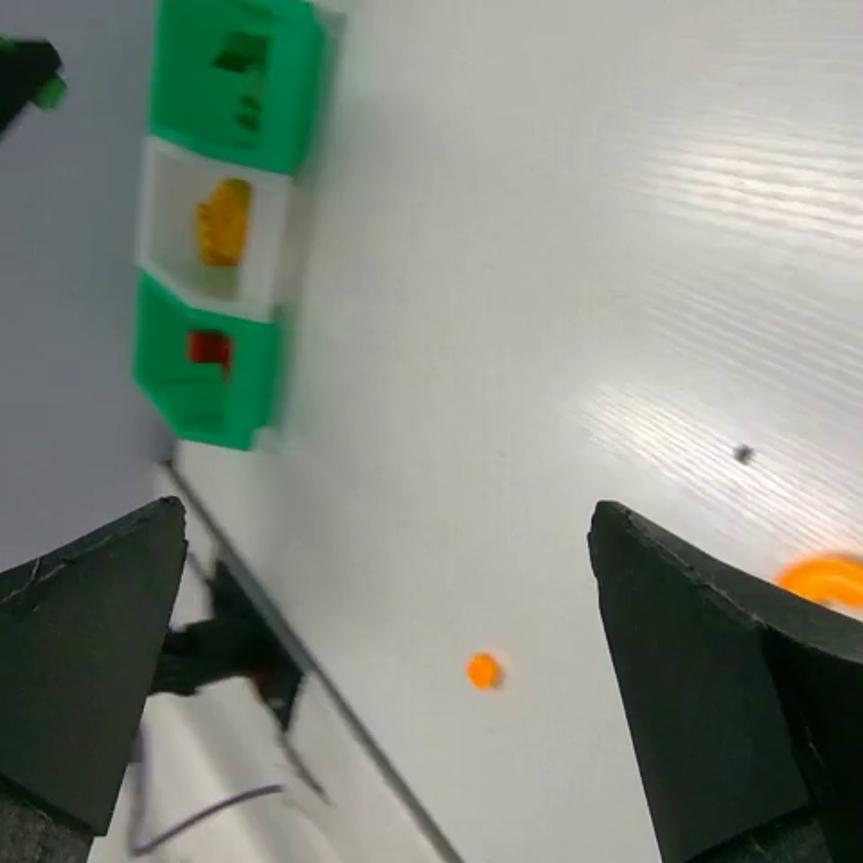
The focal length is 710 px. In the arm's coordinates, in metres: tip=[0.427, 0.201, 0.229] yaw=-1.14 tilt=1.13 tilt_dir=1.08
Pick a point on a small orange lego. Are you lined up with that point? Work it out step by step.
Small orange lego: at (484, 669)
Where the gripper would land, going straight down: (819, 452)
Error right in the picture ≈ -0.190 m
Error up in the picture ≈ -0.153 m
Picture right, in the arm's axes = (cos(yaw), sin(yaw)) = (cos(-1.14), sin(-1.14)) = (0.418, -0.909)
Picture up, in the arm's axes = (-sin(yaw), cos(yaw)) = (0.909, 0.418)
Move = error right × picture right + error up × picture up = -0.190 × (0.418, -0.909) + (-0.153) × (0.909, 0.418) = (-0.218, 0.109) m
Target = tip + move = (0.427, 0.201) + (-0.218, 0.109) = (0.209, 0.310) m
Distance to move = √((-0.218)² + 0.109²) = 0.244 m
Lined up (within 0.02 m)? 0.244 ≥ 0.02, so no
